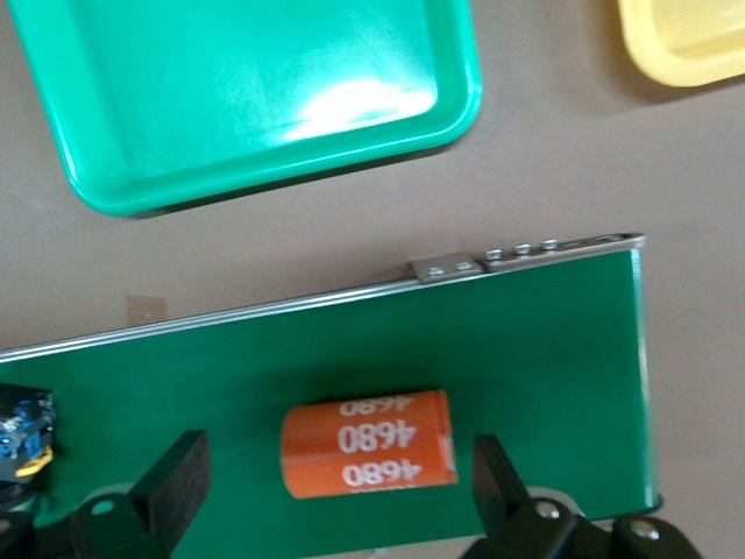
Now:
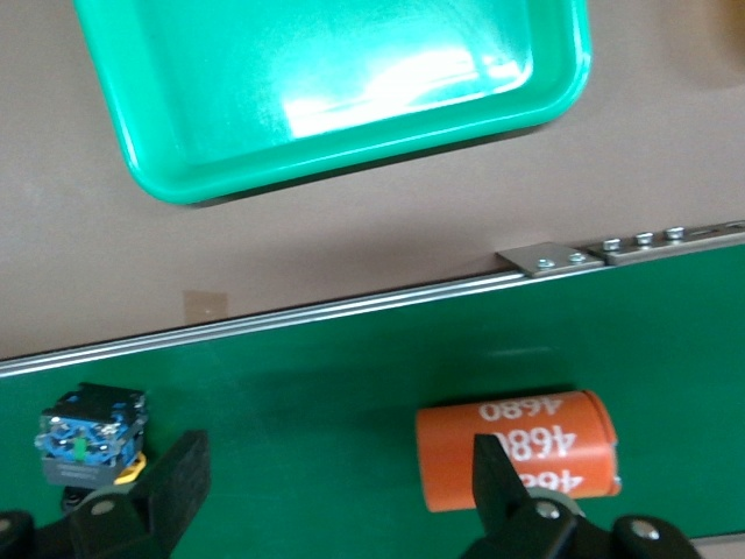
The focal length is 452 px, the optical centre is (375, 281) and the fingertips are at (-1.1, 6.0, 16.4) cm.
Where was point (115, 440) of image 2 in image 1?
[17, 434]
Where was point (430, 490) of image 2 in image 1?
[291, 479]
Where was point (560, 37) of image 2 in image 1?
[454, 70]
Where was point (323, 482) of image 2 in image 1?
[219, 475]
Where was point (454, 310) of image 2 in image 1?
[339, 315]
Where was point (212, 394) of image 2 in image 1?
[112, 392]
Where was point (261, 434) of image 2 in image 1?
[161, 430]
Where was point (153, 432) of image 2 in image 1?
[62, 428]
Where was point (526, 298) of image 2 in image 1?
[409, 303]
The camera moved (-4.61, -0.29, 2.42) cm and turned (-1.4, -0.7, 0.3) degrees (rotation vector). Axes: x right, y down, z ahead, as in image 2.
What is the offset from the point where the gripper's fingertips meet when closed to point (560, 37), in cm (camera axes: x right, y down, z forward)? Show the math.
Same point in image 1: (454, 70)
Lens distortion: small
With the camera's turn undone = (454, 70) rotated by (1.4, 0.7, -0.3) degrees = (460, 55)
Parallax in x = 460 − 560 = -100 px
Pixels from centre = 460 − 375 = 85 px
Depth = (focal length × move right − pixels from centre × move ahead) ÷ parallax = (452 × (-4.61) − 85 × 2.42) ÷ (-100) = (-2083.72 − 205.7) ÷ (-100) = -2289.42 ÷ (-100) = 22.9 cm
Right of the camera ≈ 9.5 cm
Down from the camera ≈ -12.5 cm
Offset = (right, down, depth) − fingertips = (9.5, -12.5, 22.9) − (-1.1, 6.0, 16.4) = (10.6, -18.5, 6.5) cm
Is that point where the fingertips would close? no
